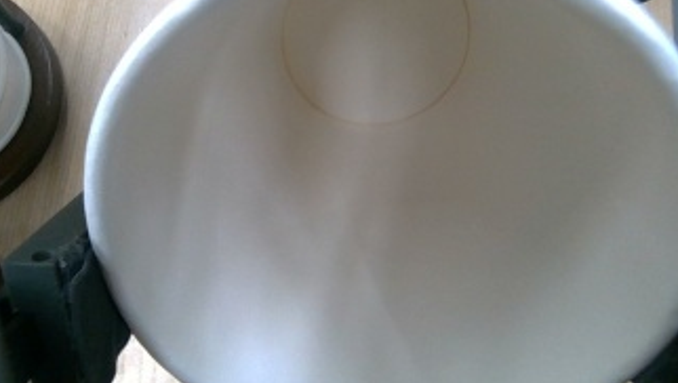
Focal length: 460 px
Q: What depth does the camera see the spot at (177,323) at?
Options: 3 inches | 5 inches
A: 3 inches
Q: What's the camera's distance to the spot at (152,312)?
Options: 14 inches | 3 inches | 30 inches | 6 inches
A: 3 inches
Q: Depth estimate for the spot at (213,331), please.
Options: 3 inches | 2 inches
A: 3 inches
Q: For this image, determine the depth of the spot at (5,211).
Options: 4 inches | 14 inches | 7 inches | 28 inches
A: 7 inches
